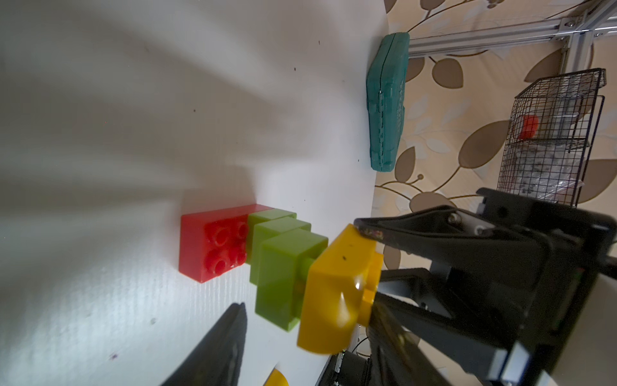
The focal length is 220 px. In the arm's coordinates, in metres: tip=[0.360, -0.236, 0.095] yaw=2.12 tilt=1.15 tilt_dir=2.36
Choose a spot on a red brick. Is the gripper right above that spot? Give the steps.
Red brick: at (214, 247)
Spot straight below the gripper: (212, 278)
Offset right in the picture ~ 0.005 m
Offset up in the picture ~ 0.016 m
Picture right, in the arm's axes = (cos(yaw), sin(yaw)) = (cos(2.12), sin(2.12)) = (-0.522, 0.853)
Picture up, in the arm's axes = (-sin(yaw), cos(yaw)) = (-0.853, -0.522)
Move = offset right * picture right + offset up * picture up = 0.005 * (-0.522, 0.853) + 0.016 * (-0.853, -0.522) = (-0.016, -0.004) m
Target = tip + move = (0.360, -0.236) + (-0.016, -0.004) = (0.344, -0.240) m
Length of the move = sqrt((-0.016)**2 + (-0.004)**2) = 0.016 m
Lined up (within 0.02 m)? 0.016 < 0.02, so yes
